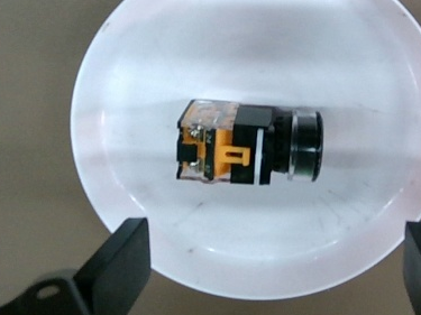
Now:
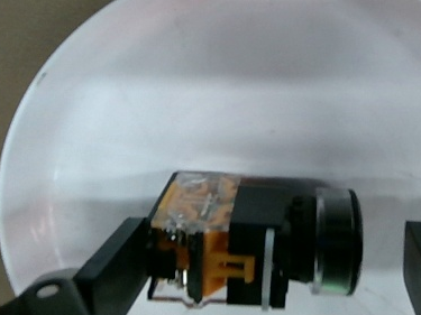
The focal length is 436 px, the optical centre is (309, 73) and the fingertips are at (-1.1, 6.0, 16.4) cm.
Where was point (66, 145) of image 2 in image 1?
[116, 79]
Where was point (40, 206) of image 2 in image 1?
[97, 123]
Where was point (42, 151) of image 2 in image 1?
[100, 83]
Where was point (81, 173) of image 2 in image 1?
[126, 100]
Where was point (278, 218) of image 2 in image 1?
[266, 123]
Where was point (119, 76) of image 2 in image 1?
[155, 30]
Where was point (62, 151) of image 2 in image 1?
[113, 84]
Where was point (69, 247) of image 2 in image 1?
[114, 154]
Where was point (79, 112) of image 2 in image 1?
[126, 55]
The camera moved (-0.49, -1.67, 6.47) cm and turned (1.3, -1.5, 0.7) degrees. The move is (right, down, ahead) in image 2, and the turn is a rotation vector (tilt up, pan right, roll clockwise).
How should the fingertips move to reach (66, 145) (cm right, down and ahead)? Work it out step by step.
Match in image 1: (116, 79)
Lens distortion: small
Without the rotation = (116, 79) rotated by (-1.3, 1.5, -0.7) degrees = (130, 91)
Shift in x = 130 − 66 = 64 px
Pixels from centre = 130 − 309 = -179 px
Depth = (focal length × move right − pixels from centre × move ahead) ÷ shift = (436 × (-0.49) − (-179) × 6.47) ÷ 64 = (-213.64 − (-1158.13)) ÷ 64 = 944.49 ÷ 64 = 14.8 cm
Right of the camera = (x − centre x) × depth ÷ focal length = (66 − 309) × 14.8 ÷ 436 = -8.2 cm
Down from the camera = (y − centre y) × depth ÷ focal length = (145 − 73) × 14.8 ÷ 436 = 2.4 cm
From the fingertips = (right, down, depth) − fingertips = (-8.2, 2.4, 14.8) − (-1.1, 6.0, 16.4) = (-7.1, -3.6, -1.6) cm
Between the fingers? no
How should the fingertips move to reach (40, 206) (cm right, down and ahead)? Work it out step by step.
Match in image 1: (97, 123)
Lens distortion: small
Without the rotation = (97, 123) rotated by (-1.3, 1.5, -0.7) degrees = (111, 135)
Shift in x = 111 − 40 = 71 px
Pixels from centre = 111 − 309 = -198 px
Depth = (focal length × move right − pixels from centre × move ahead) ÷ shift = (436 × (-0.49) − (-198) × 6.47) ÷ 71 = (-213.64 − (-1281.06)) ÷ 71 = 1067.42 ÷ 71 = 15.0 cm
Right of the camera = (x − centre x) × depth ÷ focal length = (40 − 309) × 15.0 ÷ 436 = -9.3 cm
Down from the camera = (y − centre y) × depth ÷ focal length = (206 − 73) × 15.0 ÷ 436 = 4.6 cm
From the fingertips = (right, down, depth) − fingertips = (-9.3, 4.6, 15.0) − (-1.1, 6.0, 16.4) = (-8.2, -1.4, -1.4) cm
Between the fingers? no
